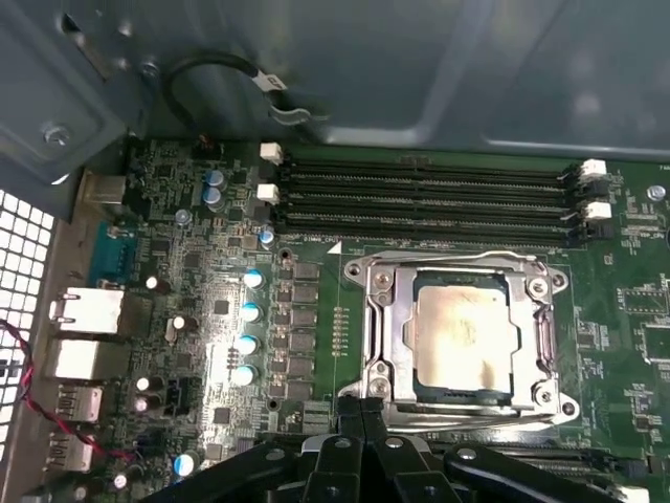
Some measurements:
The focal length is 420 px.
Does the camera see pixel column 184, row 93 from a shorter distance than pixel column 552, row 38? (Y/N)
N
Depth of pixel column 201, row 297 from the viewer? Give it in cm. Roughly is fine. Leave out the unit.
19
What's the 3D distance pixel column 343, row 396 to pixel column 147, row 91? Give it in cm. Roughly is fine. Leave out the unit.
14
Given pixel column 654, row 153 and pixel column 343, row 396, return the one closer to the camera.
pixel column 343, row 396
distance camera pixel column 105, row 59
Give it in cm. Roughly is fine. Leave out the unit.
14
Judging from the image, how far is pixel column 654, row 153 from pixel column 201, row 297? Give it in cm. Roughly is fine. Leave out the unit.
23
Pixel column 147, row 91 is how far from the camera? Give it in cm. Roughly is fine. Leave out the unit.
16
